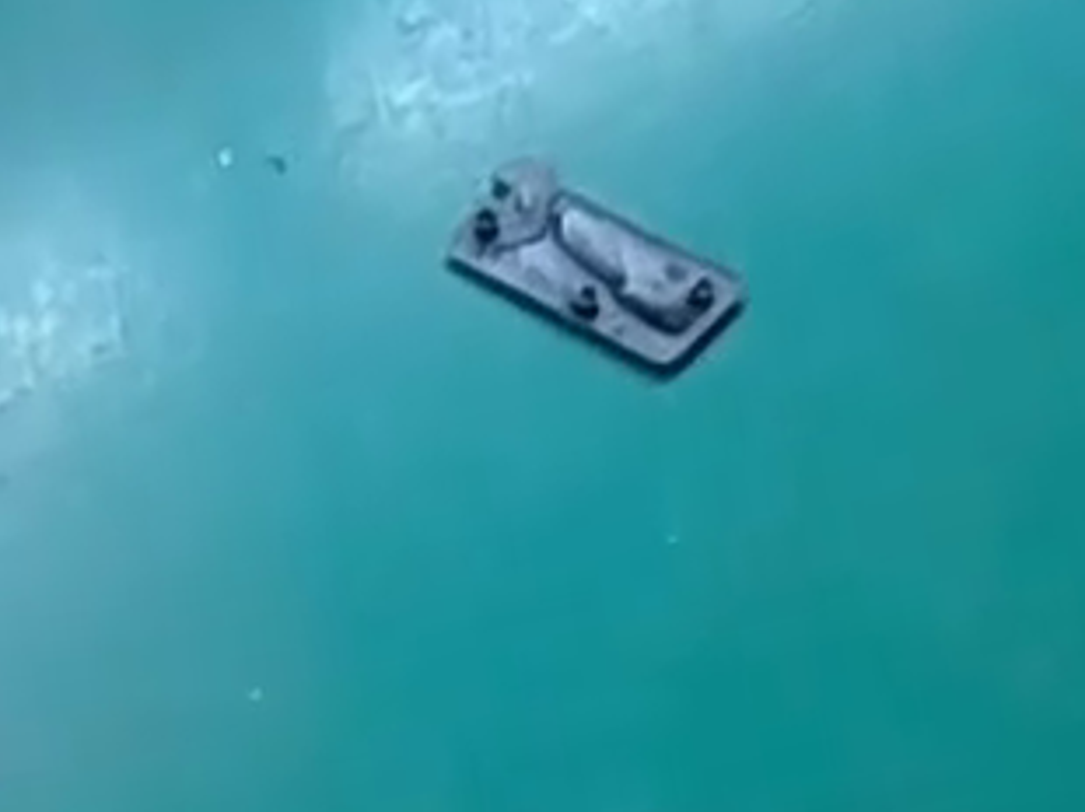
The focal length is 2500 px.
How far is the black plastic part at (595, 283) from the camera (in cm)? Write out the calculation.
Opposite edges: (471, 206), (716, 340)
Actual size ≈ 3.5 cm
Size in pixels = √((716 − 471)² + (340 − 206)²) = 279 px
Distance = focal length × actual size ÷ size in pixels = 2500 × 3.5 ÷ 279 = 31.4 cm
